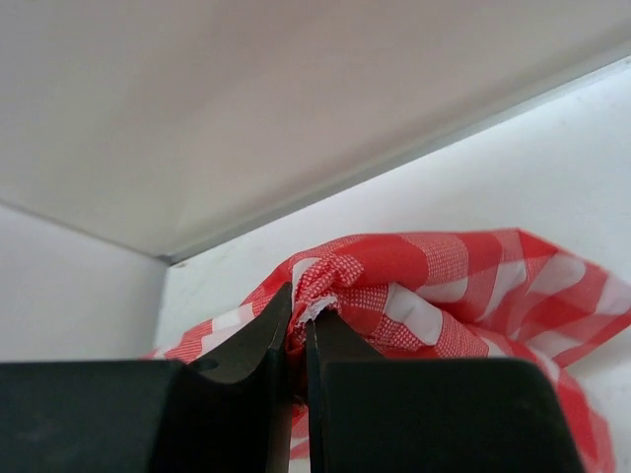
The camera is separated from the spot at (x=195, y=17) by 0.345 m.
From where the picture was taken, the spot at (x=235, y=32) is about 0.359 m away.
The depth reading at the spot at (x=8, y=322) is 0.661 m.
